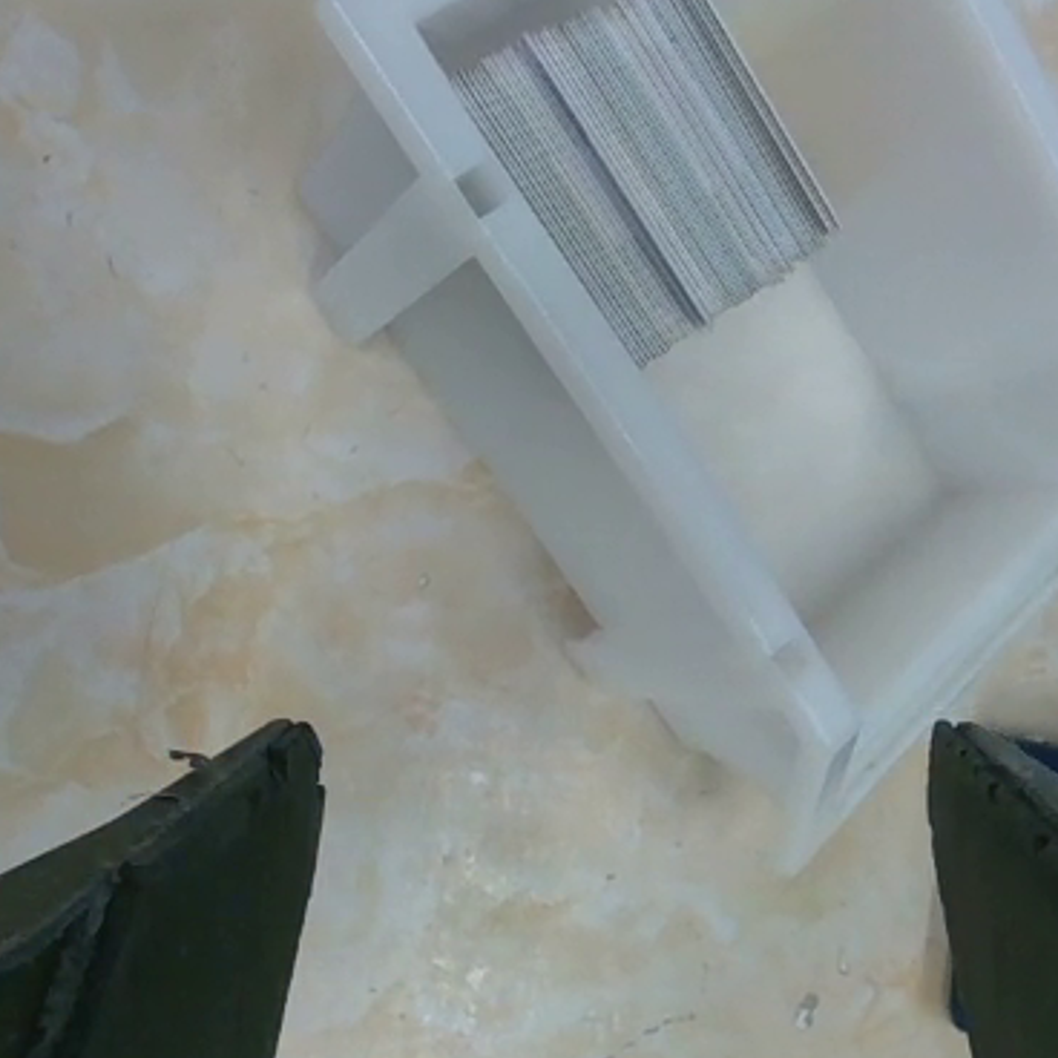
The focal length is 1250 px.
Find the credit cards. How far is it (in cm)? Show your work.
Pixel: (648, 150)
Edges: (567, 19), (735, 304)
Apparent size = sqrt((735 - 567)^2 + (304 - 19)^2) = 331 px
True size ≈ 5.2 cm
Depth = focal length * true size / apparent size = 1250 * 5.2 / 331 = 19.6 cm
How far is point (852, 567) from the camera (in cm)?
30.8
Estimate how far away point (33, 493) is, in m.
0.225
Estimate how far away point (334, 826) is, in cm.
24.8
